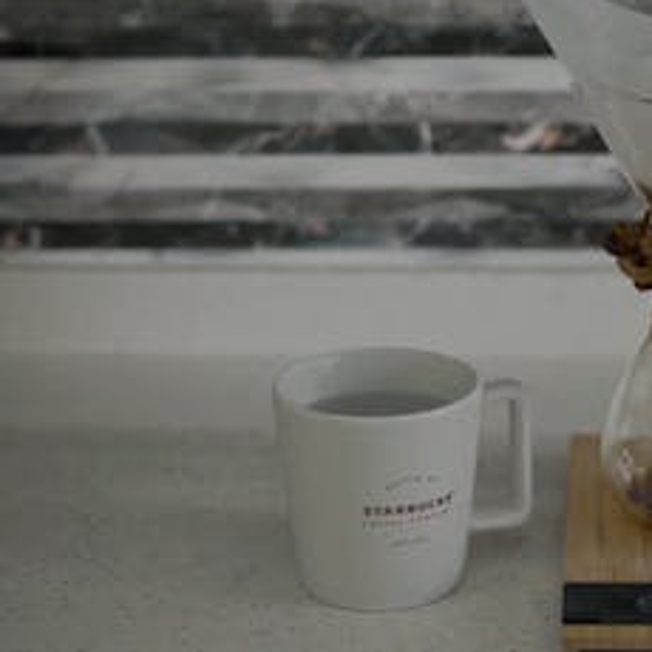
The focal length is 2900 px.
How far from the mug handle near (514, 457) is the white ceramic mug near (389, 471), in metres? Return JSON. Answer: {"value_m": 0.10}
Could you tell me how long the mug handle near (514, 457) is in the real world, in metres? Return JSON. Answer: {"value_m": 0.07}
